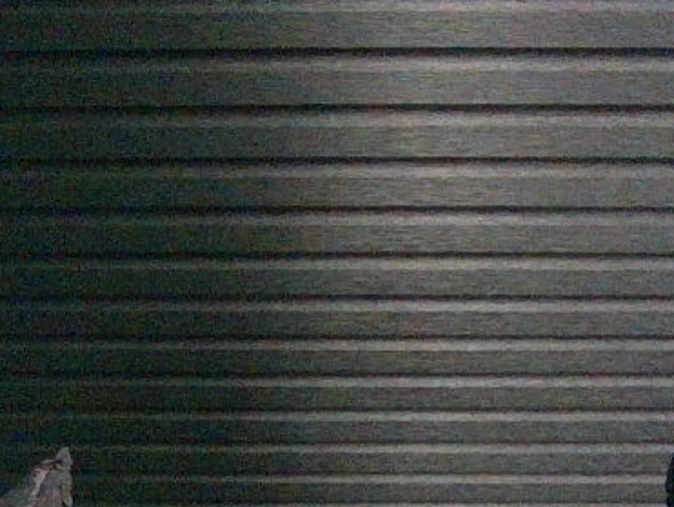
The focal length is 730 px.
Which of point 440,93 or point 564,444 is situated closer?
point 440,93

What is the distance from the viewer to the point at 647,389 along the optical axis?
397 mm

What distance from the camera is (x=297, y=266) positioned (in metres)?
0.348

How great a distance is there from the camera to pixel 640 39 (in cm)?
30.7

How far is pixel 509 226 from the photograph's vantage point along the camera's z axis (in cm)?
34.5

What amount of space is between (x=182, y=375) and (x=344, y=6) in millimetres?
195

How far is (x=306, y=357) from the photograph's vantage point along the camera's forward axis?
14.75 inches

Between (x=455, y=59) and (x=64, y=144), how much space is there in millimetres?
166

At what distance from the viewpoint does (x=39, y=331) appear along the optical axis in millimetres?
356

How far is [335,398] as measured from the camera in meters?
0.390

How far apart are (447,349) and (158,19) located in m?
0.208

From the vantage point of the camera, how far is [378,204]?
1.097 feet

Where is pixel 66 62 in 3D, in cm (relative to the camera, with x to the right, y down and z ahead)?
(-10.8, -7.6, 29.2)

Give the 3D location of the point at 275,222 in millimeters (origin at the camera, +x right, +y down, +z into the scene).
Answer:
(-29, -14, 338)

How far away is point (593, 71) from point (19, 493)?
0.944 ft

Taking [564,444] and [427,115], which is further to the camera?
[564,444]

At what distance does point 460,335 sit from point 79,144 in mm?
203

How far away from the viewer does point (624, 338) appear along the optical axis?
1.244 ft

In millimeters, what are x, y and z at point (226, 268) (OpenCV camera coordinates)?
(-53, 7, 347)

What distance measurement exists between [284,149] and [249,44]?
0.150 feet
